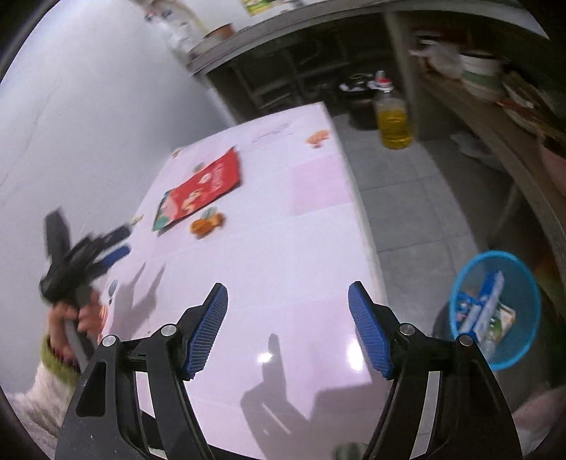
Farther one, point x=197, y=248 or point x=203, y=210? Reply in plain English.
Point x=203, y=210 sits farther back.
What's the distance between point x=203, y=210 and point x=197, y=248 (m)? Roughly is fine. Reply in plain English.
approx 0.07m
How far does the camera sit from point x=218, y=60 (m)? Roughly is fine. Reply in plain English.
0.79m or so.
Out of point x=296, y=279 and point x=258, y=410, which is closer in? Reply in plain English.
Looks like point x=258, y=410.
